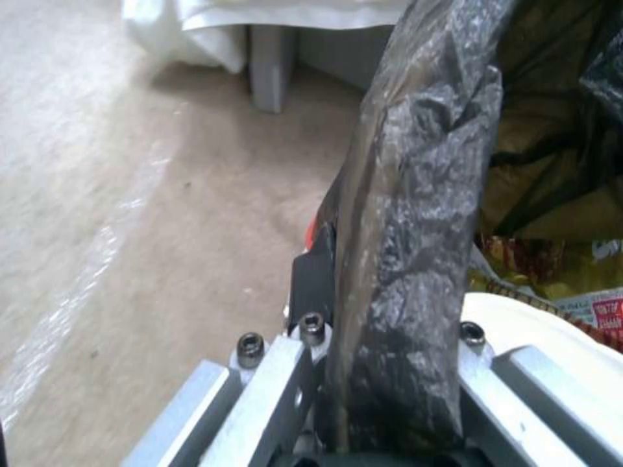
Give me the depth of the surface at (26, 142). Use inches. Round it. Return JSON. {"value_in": 21}
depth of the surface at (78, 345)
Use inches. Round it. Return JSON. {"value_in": 16}
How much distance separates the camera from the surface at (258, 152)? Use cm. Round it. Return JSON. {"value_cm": 59}
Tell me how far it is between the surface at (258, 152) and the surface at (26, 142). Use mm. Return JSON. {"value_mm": 388}
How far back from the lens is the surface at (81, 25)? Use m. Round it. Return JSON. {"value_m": 0.68}
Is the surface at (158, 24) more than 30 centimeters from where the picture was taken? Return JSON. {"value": true}
